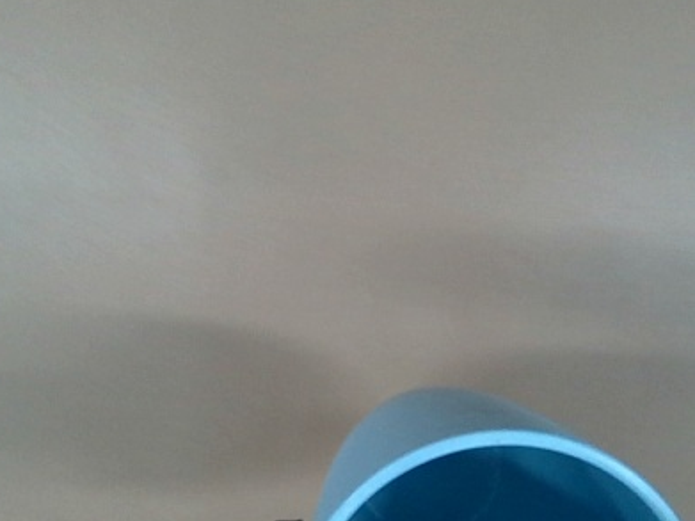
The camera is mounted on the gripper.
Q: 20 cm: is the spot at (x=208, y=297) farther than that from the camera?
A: Yes
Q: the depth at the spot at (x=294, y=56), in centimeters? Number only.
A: 28.6
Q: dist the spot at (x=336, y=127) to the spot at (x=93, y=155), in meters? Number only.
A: 0.100
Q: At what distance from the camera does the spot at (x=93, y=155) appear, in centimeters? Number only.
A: 28.6
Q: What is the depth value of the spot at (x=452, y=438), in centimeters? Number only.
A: 12.4
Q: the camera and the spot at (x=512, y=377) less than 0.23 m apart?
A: No
